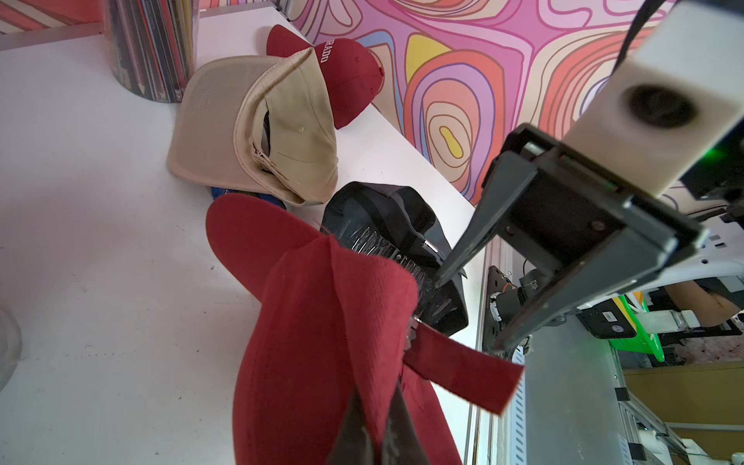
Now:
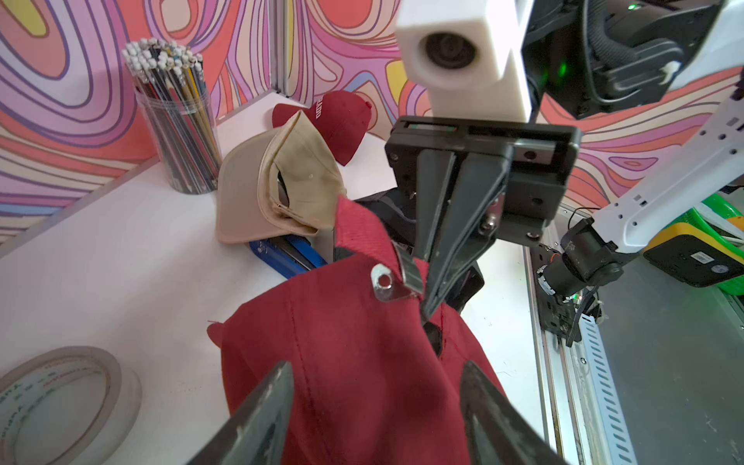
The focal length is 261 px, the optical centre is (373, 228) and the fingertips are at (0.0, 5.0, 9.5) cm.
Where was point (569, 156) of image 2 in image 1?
[683, 251]
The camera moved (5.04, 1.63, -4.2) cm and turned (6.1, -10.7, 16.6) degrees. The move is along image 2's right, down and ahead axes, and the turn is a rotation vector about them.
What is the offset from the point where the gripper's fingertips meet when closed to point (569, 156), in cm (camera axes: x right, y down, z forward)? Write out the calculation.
Match in image 1: (683, 251)
Lens distortion: small
Corrected for the turn = (683, 251) rotated by (-6.1, 10.7, -16.6) degrees = (829, 164)
Parallax in x = 829 - 569 = 260 px
Pixels from centre = 829 - 373 = 456 px
Depth = (focal length * move right - pixels from centre * move ahead) / parallax = (261 * 5.04 - 456 * (-4.2)) / 260 = (1315.44 - (-1915.2)) / 260 = 3230.64 / 260 = 12.4 cm
Right of the camera ≈ 9.3 cm
Down from the camera ≈ -3.2 cm
From the fingertips = (right, down, depth) - fingertips = (9.3, -3.2, 12.4) - (0.0, 5.0, 9.5) = (9.3, -8.2, 2.9) cm
Would the fingertips close on that exact spot? no
